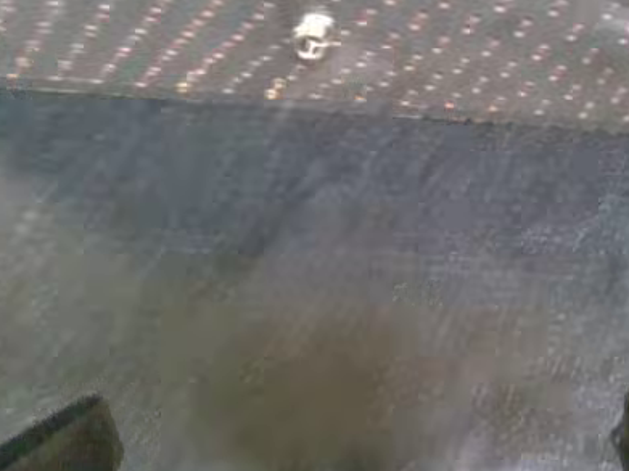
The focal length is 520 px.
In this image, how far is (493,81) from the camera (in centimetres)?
28.0

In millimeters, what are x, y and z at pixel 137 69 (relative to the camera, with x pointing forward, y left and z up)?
(312, 102, 96)

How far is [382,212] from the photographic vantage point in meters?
0.29

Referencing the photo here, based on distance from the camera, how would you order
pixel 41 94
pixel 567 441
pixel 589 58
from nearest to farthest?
pixel 567 441, pixel 589 58, pixel 41 94

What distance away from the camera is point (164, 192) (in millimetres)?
301

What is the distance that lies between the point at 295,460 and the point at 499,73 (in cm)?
22.2

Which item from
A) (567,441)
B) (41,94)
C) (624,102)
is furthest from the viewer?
(41,94)

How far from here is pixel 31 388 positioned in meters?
0.26

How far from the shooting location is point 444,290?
0.867ft

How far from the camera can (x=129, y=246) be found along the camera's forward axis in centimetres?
28.8

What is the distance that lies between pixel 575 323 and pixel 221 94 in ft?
0.78

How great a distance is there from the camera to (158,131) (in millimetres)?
319

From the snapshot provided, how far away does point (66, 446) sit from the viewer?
0.09 metres

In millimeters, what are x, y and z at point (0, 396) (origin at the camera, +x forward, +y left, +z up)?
(258, 148, -76)

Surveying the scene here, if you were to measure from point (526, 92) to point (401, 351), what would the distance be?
160mm

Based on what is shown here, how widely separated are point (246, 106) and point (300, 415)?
18.4cm

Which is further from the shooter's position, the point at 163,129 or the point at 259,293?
the point at 163,129

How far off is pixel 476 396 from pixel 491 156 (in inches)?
5.39

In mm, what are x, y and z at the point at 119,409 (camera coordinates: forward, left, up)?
(251, 90, -81)

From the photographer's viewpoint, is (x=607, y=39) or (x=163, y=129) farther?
(x=163, y=129)

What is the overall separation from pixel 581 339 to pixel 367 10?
194 mm

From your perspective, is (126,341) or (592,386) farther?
(126,341)

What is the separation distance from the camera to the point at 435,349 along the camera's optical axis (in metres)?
0.25
